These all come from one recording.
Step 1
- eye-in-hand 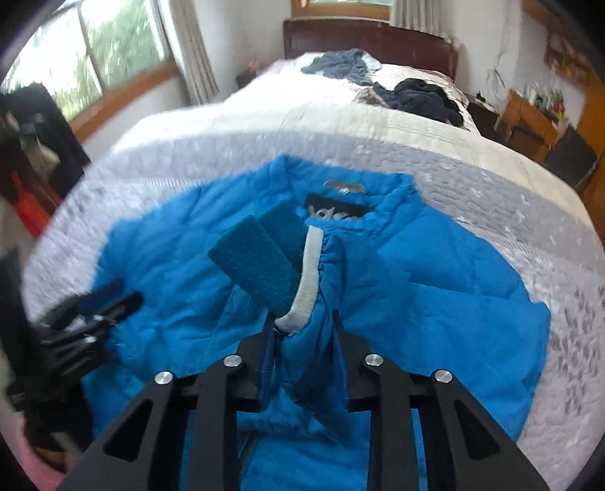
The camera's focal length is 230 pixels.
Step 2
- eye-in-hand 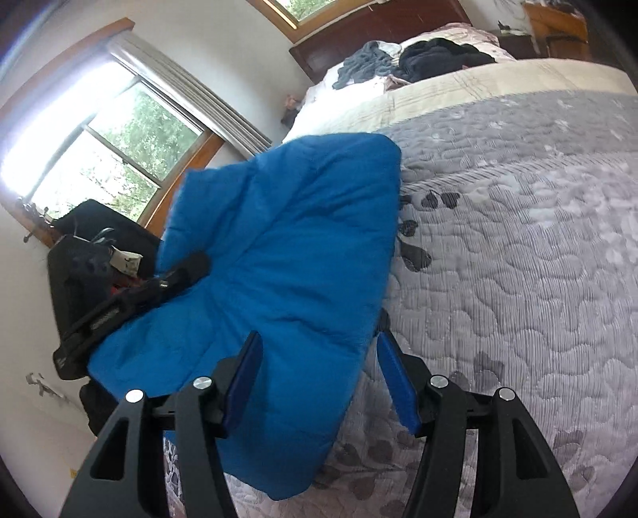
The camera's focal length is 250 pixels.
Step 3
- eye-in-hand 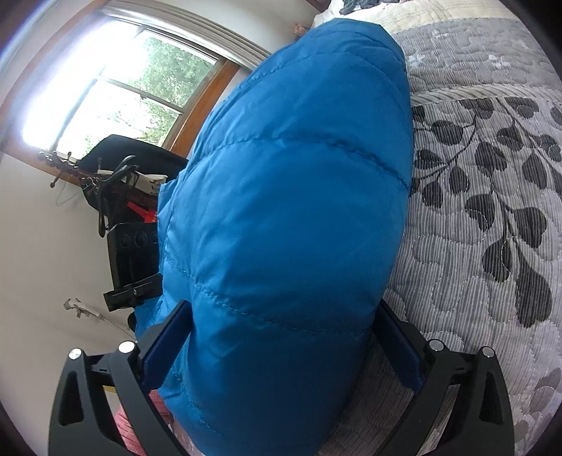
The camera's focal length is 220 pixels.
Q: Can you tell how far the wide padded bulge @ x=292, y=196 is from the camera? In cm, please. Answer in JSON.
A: {"answer_cm": 7.6}
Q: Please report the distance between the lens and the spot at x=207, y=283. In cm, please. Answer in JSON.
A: {"answer_cm": 8.5}
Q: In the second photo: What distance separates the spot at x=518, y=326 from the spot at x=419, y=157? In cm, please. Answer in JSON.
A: {"answer_cm": 21.2}
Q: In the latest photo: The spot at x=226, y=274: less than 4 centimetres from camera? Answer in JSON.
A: {"answer": false}
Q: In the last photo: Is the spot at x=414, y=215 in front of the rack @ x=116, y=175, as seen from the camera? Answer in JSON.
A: {"answer": true}
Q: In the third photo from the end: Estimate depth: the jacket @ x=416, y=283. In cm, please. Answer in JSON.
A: {"answer_cm": 17.8}
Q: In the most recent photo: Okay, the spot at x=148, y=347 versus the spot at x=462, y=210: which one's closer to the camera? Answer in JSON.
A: {"answer": "spot at x=148, y=347"}
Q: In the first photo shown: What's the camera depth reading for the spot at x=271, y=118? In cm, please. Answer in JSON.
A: {"answer_cm": 40.0}
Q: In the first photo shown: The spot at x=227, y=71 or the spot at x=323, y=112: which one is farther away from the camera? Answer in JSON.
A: {"answer": "spot at x=227, y=71"}
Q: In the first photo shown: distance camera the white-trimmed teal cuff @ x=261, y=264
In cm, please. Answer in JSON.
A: {"answer_cm": 11.1}
